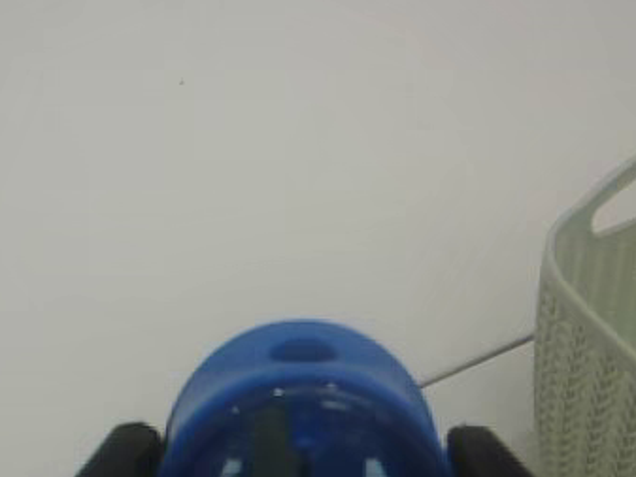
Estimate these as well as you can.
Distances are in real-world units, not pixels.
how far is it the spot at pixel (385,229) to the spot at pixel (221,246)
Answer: 75 millimeters.
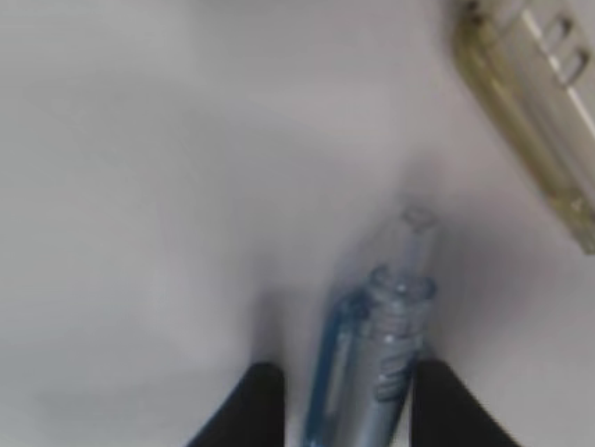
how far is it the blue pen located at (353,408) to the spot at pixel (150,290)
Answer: 38 millimeters.
